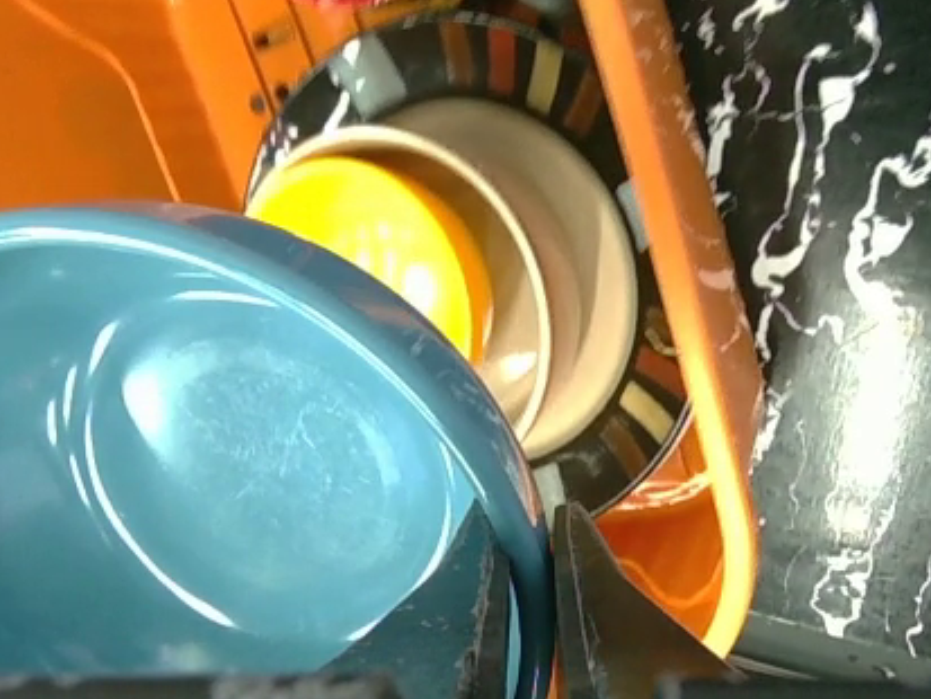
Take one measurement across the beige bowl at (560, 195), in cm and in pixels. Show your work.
Physical size ~ 13.4 cm
Edges: (476, 100), (603, 404)
Size in pixels = sqrt((603 - 476)**2 + (404 - 100)**2) = 329 px
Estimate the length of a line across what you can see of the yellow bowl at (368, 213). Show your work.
Physical size ~ 9.3 cm
Edges: (285, 166), (490, 301)
Size in pixels = sqrt((490 - 285)**2 + (301 - 166)**2) = 245 px
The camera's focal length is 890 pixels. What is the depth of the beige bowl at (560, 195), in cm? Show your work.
Distance from the camera = focal length * physical size / size in pixels = 890 * 13.4 / 329 = 36.2 cm
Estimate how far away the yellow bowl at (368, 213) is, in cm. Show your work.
Distance from the camera = focal length * physical size / size in pixels = 890 * 9.3 / 245 = 33.8 cm
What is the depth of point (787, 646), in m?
0.460
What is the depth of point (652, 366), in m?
0.355
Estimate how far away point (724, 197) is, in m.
0.396
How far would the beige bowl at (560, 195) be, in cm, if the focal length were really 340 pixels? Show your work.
Distance from the camera = focal length * physical size / size in pixels = 340 * 13.4 / 329 = 13.8 cm
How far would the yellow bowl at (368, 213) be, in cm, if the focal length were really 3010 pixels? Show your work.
Distance from the camera = focal length * physical size / size in pixels = 3010 * 9.3 / 245 = 114.3 cm
